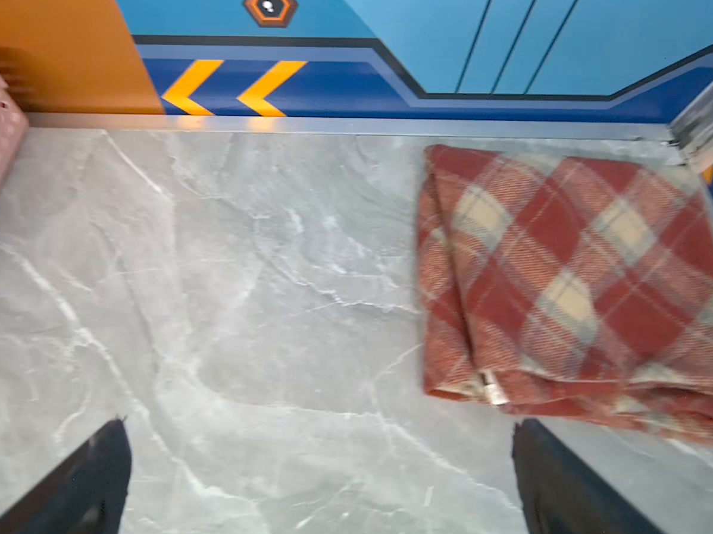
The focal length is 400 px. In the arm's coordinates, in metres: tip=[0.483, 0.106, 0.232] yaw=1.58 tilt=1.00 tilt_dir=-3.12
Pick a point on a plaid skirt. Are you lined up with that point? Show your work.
Plaid skirt: pixel (566, 267)
Going straight down, the gripper lands at: (321, 454)
Error right in the image ~ 0.191 m
Error up in the image ~ 0.116 m
Image right, in the arm's axes = (cos(yaw), sin(yaw)) = (cos(1.58), sin(1.58)) = (-0.009, 1.000)
Image up, in the arm's axes = (-sin(yaw), cos(yaw)) = (-1.000, -0.009)
Move = error right * image right + error up * image up = 0.191 * (-0.009, 1.000) + 0.116 * (-1.000, -0.009) = (-0.118, 0.190) m
Goal = tip + move = (0.483, 0.106) + (-0.118, 0.190) = (0.365, 0.296) m
Distance to move = sqrt((-0.118)**2 + 0.190**2) = 0.224 m
Lined up (within 0.02 m)? 0.224 >= 0.02, so no
